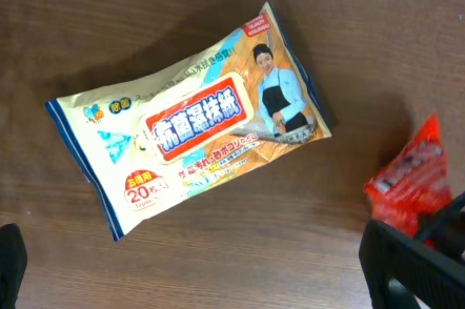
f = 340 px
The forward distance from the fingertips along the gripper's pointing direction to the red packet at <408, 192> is 17 centimetres.
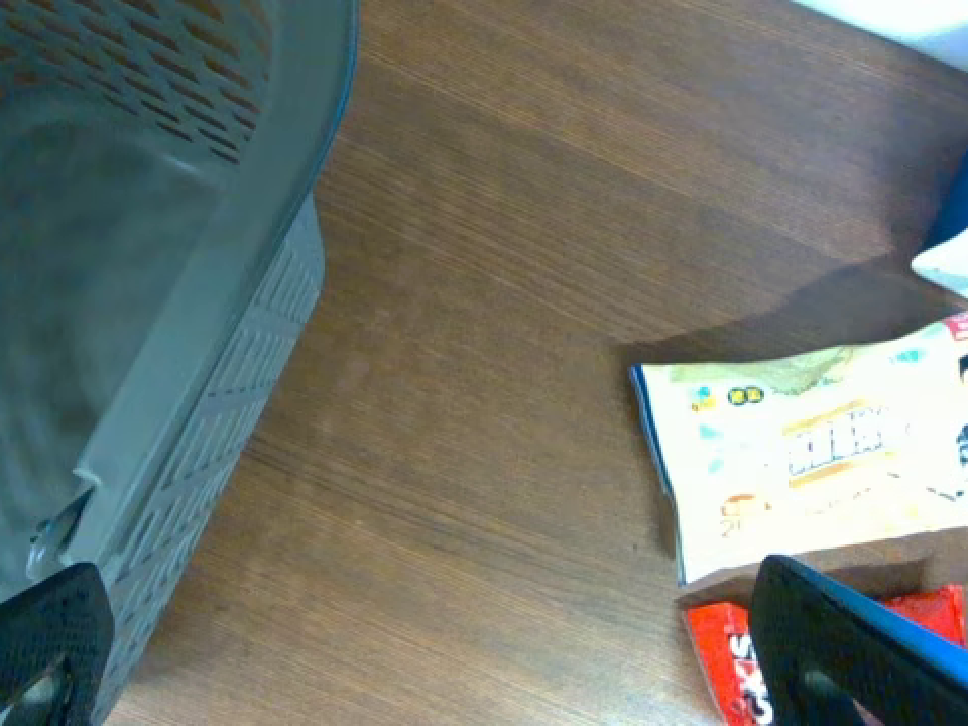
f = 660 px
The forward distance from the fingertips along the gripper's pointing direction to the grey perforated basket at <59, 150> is 35 centimetres.
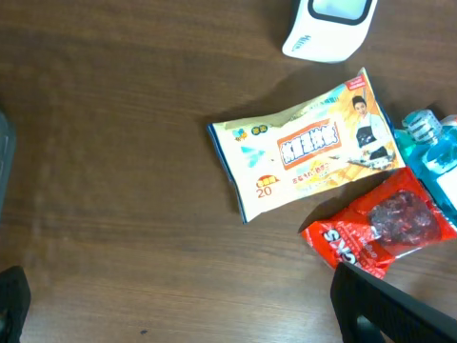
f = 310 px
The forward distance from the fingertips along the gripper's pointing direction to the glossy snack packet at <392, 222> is 26 centimetres.
